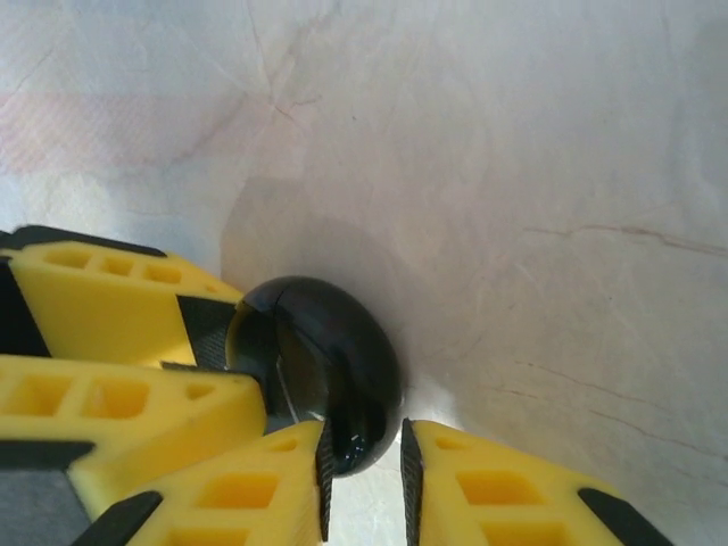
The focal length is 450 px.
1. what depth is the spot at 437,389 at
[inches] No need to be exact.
Looks like 4 in.
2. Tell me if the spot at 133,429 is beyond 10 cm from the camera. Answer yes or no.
No
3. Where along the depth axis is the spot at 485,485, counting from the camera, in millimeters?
Roughly 70 mm.
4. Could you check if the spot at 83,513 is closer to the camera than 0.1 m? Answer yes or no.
Yes
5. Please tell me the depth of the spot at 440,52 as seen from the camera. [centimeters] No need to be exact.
Close to 8 cm.
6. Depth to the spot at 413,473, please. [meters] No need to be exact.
The depth is 0.08 m.
